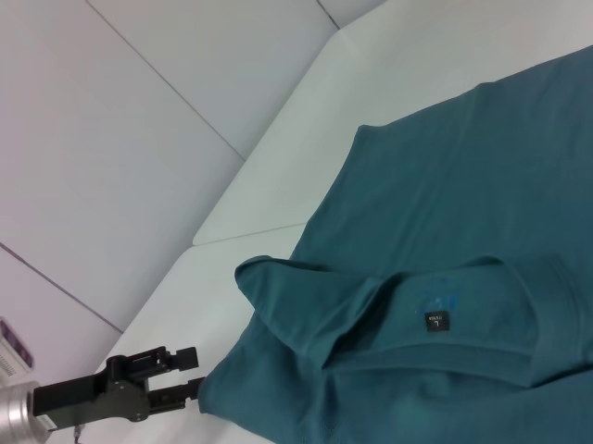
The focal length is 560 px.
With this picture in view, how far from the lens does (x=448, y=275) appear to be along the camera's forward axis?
0.439 metres

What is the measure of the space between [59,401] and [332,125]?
0.537m

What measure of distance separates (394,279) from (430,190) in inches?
4.47

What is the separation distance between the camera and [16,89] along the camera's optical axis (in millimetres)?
839

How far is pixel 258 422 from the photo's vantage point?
47.1 cm

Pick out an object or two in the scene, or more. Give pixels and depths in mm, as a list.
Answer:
- small dark woven neck label [435, 320]: 415 mm

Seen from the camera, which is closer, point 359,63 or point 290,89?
point 359,63

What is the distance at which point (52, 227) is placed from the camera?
85.3cm

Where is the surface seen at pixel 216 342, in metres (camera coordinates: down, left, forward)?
(0.133, 0.096, 0.634)

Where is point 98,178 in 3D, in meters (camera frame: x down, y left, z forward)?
(-0.073, 0.323, 0.899)

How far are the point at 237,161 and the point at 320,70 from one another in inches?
9.77

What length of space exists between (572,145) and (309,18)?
83.2 cm

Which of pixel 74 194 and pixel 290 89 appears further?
pixel 290 89

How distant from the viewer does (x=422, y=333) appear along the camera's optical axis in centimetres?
41.5

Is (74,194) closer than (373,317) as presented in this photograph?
No

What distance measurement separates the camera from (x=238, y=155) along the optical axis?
105.8cm

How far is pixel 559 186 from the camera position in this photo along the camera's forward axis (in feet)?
1.385

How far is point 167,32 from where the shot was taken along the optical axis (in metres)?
0.984
